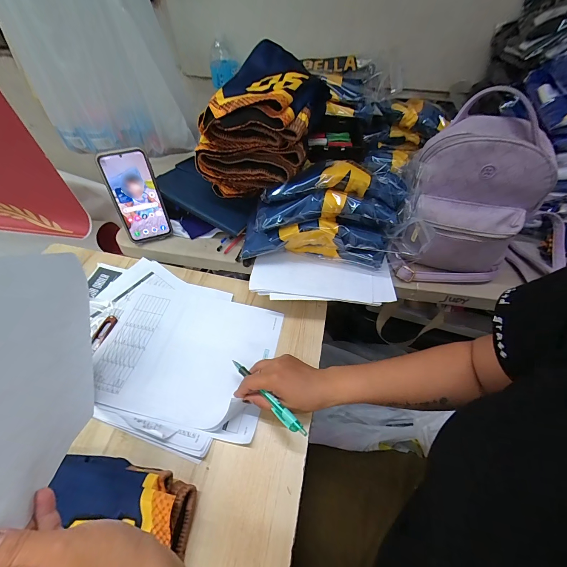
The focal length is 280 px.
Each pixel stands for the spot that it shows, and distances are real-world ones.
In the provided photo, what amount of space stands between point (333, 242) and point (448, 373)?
26.0cm

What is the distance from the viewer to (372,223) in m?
0.489

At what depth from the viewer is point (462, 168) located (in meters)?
0.410

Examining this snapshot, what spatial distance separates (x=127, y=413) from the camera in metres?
0.400

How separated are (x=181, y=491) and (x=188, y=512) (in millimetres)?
25

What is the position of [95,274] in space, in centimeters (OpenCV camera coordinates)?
(-36.6, -1.7, 54.8)

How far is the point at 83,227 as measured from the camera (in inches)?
38.93

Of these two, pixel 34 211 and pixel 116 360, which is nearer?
pixel 116 360

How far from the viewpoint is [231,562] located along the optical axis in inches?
12.64

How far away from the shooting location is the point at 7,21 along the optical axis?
1.623 feet

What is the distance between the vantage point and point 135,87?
52.1 cm

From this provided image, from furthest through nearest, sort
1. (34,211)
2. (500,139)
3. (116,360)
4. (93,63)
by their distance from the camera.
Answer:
(34,211) → (93,63) → (116,360) → (500,139)

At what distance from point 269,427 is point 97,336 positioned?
31.9cm

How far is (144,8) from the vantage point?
48.1cm

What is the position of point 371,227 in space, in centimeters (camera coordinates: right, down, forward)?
(15.4, -9.9, 49.4)

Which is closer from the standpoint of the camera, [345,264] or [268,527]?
[268,527]

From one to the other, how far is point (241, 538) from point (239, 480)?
57 millimetres

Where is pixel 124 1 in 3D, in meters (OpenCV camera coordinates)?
(-0.247, -0.437, 0.437)

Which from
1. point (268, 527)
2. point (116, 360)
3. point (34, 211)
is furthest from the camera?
point (34, 211)

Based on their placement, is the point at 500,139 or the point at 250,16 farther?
the point at 250,16

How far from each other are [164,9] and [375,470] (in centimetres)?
116.6

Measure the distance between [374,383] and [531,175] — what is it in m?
0.357

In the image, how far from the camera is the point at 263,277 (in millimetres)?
509
